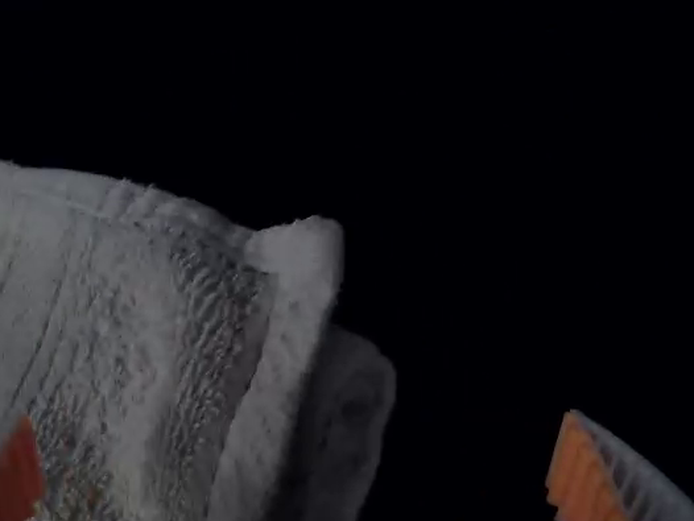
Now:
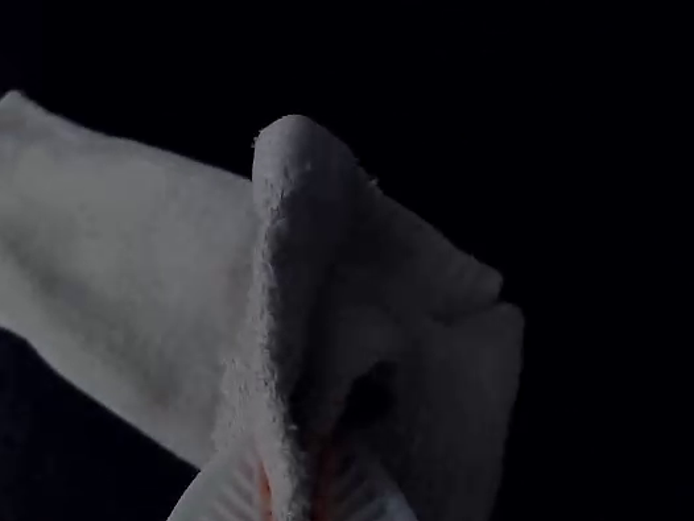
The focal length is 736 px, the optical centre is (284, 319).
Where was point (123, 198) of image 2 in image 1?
out of view
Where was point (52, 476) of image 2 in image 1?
out of view
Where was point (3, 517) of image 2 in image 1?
out of view
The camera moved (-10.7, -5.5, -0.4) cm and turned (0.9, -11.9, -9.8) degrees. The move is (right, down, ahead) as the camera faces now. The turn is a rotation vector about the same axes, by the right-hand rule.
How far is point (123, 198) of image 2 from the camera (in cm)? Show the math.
In image 1: out of view, so can't triangulate
Depth by eye ≈ 29.1 cm
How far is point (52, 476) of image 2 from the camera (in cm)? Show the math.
In image 1: out of view, so can't triangulate
Depth by eye ≈ 29.2 cm
